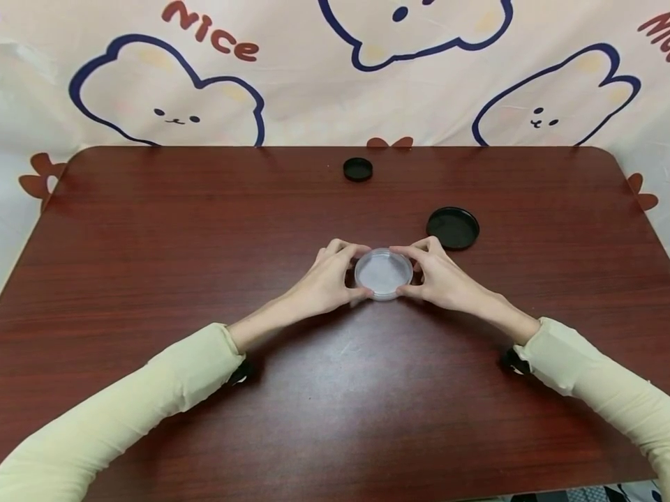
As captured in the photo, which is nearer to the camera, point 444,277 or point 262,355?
point 444,277

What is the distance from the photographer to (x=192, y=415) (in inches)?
16.81

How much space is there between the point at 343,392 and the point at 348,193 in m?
0.344

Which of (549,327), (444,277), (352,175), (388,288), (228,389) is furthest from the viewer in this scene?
(352,175)

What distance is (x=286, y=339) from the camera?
0.466 metres

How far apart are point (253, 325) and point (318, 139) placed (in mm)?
413

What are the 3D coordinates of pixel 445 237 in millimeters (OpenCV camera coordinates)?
(177, -24, 515)

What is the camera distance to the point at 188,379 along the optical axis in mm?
334

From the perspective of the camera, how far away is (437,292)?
0.389 m

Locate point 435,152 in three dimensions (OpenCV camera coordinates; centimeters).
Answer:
(19.3, -21.1, 62.0)

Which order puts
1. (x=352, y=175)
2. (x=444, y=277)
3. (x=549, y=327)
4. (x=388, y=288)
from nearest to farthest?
1. (x=549, y=327)
2. (x=444, y=277)
3. (x=388, y=288)
4. (x=352, y=175)

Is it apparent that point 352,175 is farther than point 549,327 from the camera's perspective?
Yes

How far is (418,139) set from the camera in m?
0.610

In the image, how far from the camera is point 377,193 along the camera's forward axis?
1.885ft

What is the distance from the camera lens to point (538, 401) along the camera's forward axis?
0.398m

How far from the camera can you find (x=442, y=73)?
1.624 ft

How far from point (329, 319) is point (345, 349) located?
0.180 ft

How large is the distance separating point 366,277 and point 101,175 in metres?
0.480

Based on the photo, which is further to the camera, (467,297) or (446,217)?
(446,217)

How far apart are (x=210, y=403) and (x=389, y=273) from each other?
29.6cm

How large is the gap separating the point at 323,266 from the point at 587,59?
1.667 feet

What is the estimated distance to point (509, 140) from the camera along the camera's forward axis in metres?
0.598

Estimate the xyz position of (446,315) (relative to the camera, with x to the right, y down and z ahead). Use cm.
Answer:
(16.0, 10.3, 46.4)
